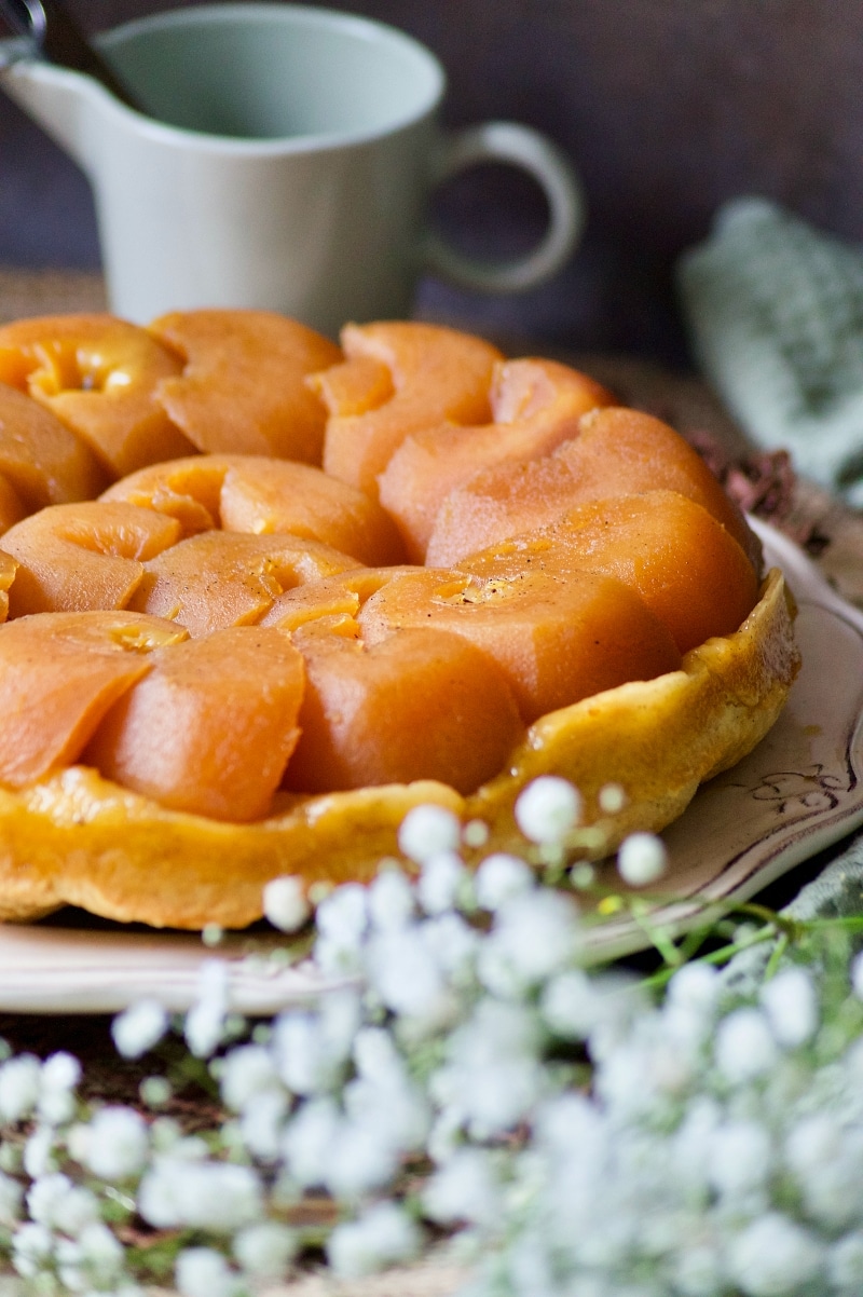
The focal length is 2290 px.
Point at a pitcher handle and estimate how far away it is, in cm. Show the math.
Position in the image: (552, 186)
Edges: (503, 292), (520, 123)
Apparent size = √((520 - 503)² + (292 - 123)²) = 170 px
Actual size ≈ 5.3 cm
Distance = focal length · actual size / apparent size = 2290 · 5.3 / 170 = 71.4 cm
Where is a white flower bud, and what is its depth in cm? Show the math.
Position in the image: (372, 1241)
Edges: (329, 1260), (414, 1225)
Apparent size = √((414 - 329)² + (1260 - 1225)²) = 92 px
Actual size ≈ 1.4 cm
Distance = focal length · actual size / apparent size = 2290 · 1.4 / 92 = 34.8 cm
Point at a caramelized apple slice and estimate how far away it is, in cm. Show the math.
Position in the image: (579, 481)
Edges: (439, 513), (703, 463)
Apparent size = √((703 - 439)² + (513 - 463)²) = 269 px
Actual size ≈ 5.8 cm
Distance = focal length · actual size / apparent size = 2290 · 5.8 / 269 = 49.4 cm
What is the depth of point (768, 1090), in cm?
34.7
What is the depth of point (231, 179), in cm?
63.7
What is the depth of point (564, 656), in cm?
44.0
